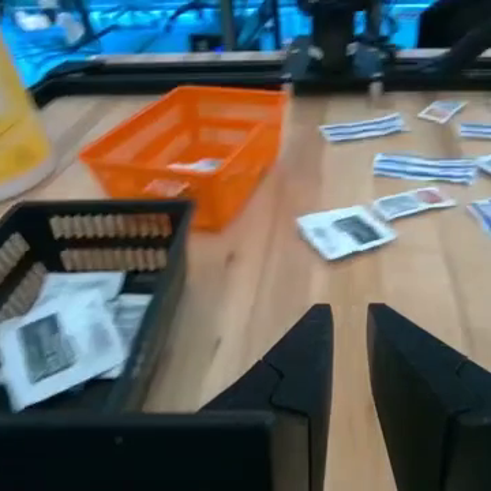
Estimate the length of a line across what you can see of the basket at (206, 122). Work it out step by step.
True size ~ 15.3 cm
Edge pixels: (82, 151), (273, 162)
Apparent size = sqrt((273 - 82)**2 + (162 - 151)**2) = 191 px
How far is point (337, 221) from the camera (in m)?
0.33
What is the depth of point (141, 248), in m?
0.28
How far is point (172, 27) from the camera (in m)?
3.42
